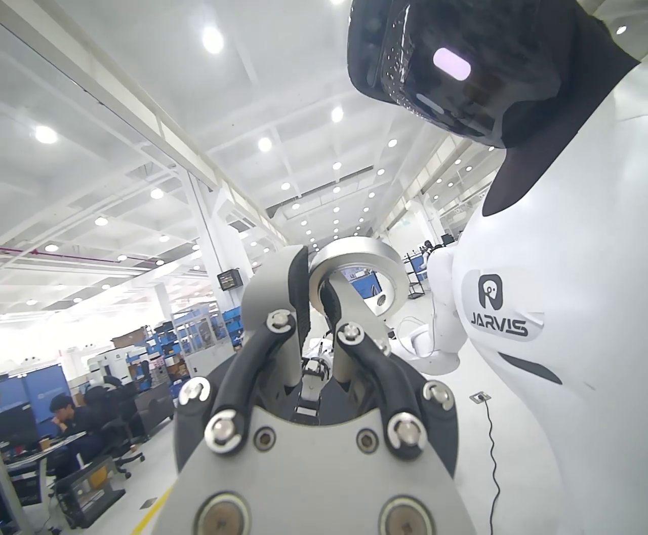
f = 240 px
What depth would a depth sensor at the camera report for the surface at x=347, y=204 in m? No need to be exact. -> 8.6 m
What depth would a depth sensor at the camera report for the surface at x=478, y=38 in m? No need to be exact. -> 0.2 m
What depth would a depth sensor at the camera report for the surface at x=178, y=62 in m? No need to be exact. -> 3.5 m
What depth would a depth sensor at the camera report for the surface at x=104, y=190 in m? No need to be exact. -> 4.9 m
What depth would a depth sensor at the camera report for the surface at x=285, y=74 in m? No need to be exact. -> 4.3 m
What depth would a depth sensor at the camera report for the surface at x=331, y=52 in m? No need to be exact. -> 4.1 m
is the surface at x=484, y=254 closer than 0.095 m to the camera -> no
